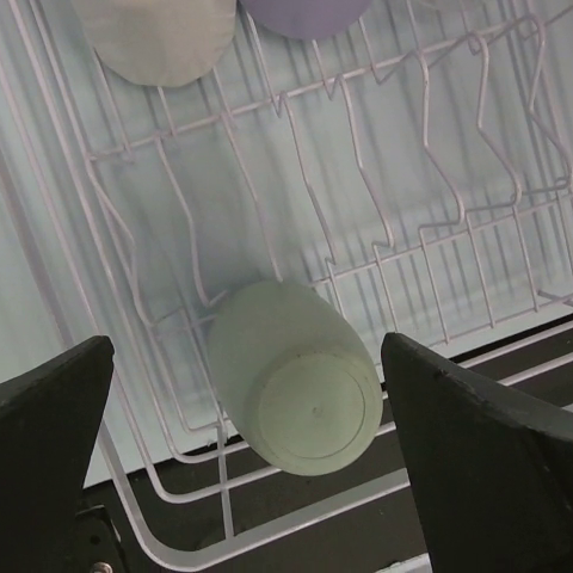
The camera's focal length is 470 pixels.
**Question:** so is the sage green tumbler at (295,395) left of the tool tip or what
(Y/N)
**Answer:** N.

